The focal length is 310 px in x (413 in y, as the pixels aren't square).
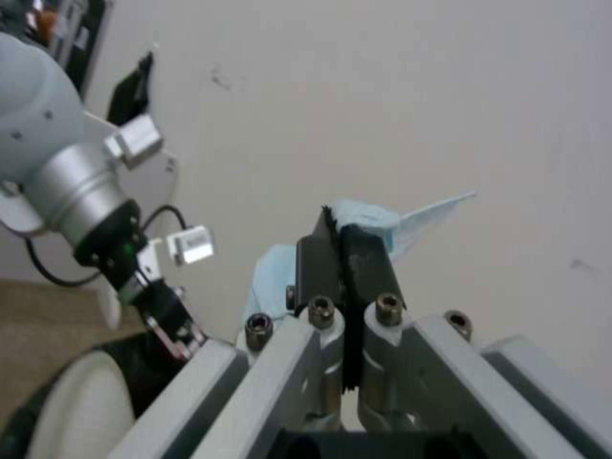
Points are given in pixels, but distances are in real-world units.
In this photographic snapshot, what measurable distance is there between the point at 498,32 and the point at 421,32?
0.138 metres

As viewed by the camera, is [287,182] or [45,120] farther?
[287,182]

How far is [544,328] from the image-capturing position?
43.9 centimetres

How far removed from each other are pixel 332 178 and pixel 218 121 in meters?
0.467

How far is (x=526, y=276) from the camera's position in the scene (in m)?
0.461

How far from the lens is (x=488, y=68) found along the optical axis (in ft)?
1.762

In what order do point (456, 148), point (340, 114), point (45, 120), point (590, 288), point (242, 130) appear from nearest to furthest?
1. point (45, 120)
2. point (590, 288)
3. point (456, 148)
4. point (340, 114)
5. point (242, 130)

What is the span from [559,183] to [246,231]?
645 millimetres

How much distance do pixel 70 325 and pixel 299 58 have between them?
0.830 m

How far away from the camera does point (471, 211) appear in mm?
517

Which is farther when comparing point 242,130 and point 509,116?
point 242,130

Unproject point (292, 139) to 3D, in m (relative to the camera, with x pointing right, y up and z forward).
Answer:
(-0.033, 0.171, 0.776)

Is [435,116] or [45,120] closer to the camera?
[45,120]

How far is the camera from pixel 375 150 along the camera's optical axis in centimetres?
63.9

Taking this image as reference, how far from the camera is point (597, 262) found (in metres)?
0.420

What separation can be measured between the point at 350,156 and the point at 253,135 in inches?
12.66

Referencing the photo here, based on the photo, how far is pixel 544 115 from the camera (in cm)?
48.1

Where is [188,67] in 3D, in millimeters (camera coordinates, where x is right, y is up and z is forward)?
(-431, 452, 1135)

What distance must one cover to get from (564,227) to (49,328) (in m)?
1.128

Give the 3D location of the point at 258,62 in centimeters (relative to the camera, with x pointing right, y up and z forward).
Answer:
(-13.9, 36.8, 90.2)

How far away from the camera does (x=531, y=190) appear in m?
0.475

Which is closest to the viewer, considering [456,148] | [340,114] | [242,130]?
[456,148]

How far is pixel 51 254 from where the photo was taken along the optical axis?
34.40 inches
